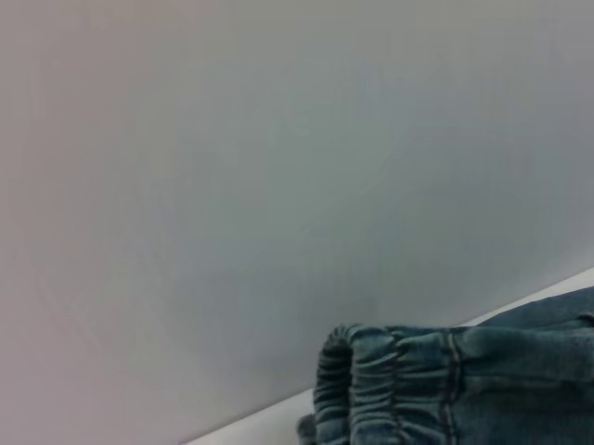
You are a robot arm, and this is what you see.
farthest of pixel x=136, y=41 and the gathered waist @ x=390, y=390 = The gathered waist @ x=390, y=390.
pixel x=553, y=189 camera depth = 31.2 cm.
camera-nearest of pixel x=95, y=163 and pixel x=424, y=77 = Pixel x=95, y=163.
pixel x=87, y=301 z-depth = 23.7 cm.
